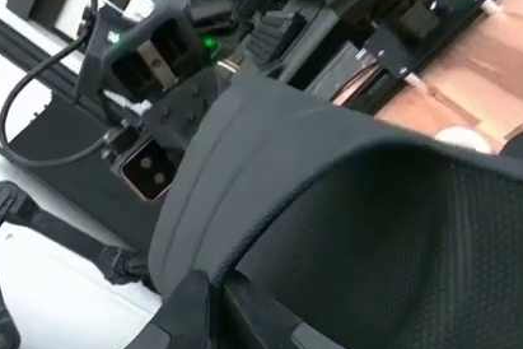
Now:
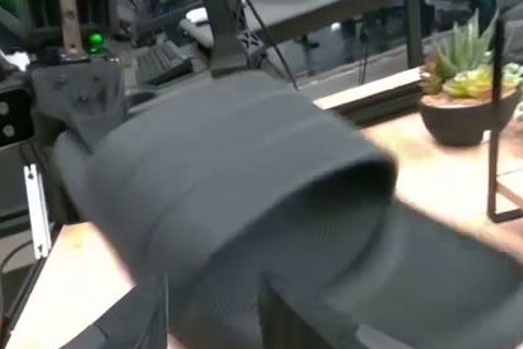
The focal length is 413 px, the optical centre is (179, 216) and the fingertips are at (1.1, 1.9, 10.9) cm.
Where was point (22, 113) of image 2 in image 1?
[163, 160]
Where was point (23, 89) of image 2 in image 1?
[154, 139]
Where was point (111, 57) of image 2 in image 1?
[220, 59]
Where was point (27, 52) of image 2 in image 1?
[146, 100]
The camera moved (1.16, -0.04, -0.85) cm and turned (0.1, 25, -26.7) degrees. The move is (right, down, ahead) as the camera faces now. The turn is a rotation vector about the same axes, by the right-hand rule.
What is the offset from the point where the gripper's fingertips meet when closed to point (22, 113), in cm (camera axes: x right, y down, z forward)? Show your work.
Match in image 1: (163, 160)
Lens distortion: too large to triangulate
Estimated depth ≈ 27.4 cm
Right of the camera = (x - centre x) * depth / focal length = (22 - 179) * 27.4 / 413 = -10.4 cm
Down from the camera = (y - centre y) * depth / focal length = (113 - 216) * 27.4 / 413 = -6.8 cm
From the fingertips = (right, down, depth) - fingertips = (-10.4, -6.8, 27.4) - (1.1, 1.9, 10.9) = (-11.5, -8.7, 16.5) cm
If I closed now, would that point be between the fingertips? no
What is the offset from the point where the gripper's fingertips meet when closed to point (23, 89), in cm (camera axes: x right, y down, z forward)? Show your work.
Match in image 1: (154, 139)
Lens distortion: too large to triangulate
Estimated depth ≈ 26.8 cm
Right of the camera = (x - centre x) * depth / focal length = (23 - 179) * 26.8 / 413 = -10.1 cm
Down from the camera = (y - centre y) * depth / focal length = (89 - 216) * 26.8 / 413 = -8.2 cm
From the fingertips = (right, down, depth) - fingertips = (-10.1, -8.2, 26.8) - (1.1, 1.9, 10.9) = (-11.2, -10.1, 15.9) cm
If I closed now, would that point be between the fingertips? no
